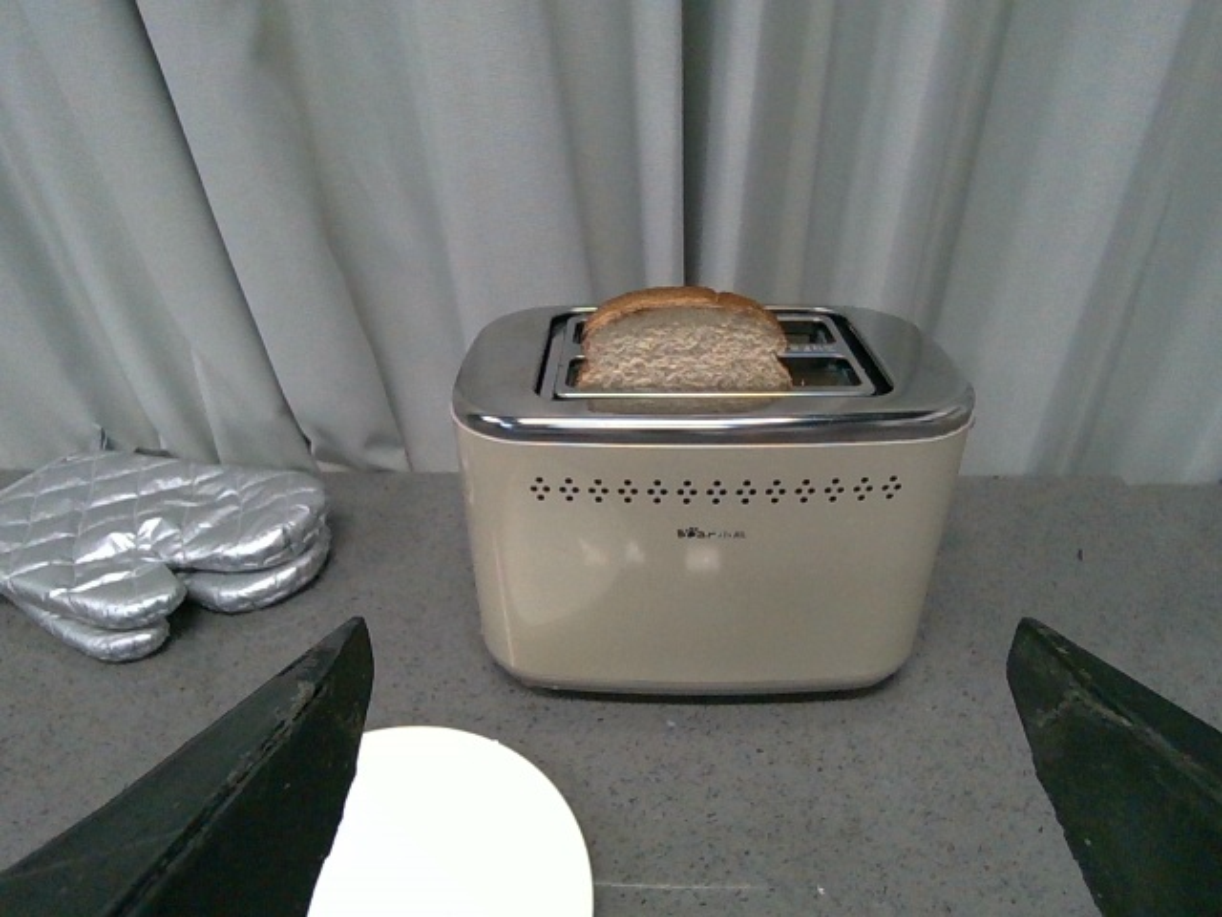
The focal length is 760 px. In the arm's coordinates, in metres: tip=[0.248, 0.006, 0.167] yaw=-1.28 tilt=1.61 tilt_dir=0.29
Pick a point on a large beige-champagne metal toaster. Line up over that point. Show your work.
Large beige-champagne metal toaster: pixel (711, 554)
Going straight down, the gripper lands: below the picture
Error right in the picture ≈ 0.035 m
Error up in the picture ≈ 0.229 m
Picture right, in the arm's axes = (cos(yaw), sin(yaw)) = (cos(-1.28), sin(-1.28)) = (0.287, -0.958)
Picture up, in the arm's axes = (-sin(yaw), cos(yaw)) = (0.958, 0.287)
Move = error right * picture right + error up * picture up = 0.035 * (0.287, -0.958) + 0.229 * (0.958, 0.287) = (0.229, 0.032) m
New position = tip + move = (0.248, 0.006) + (0.229, 0.032) = (0.477, 0.038) m
Distance to move = sqrt(0.229^2 + 0.032^2) = 0.231 m
Already lined up (within 0.02 m)? 0.231 >= 0.02, so no
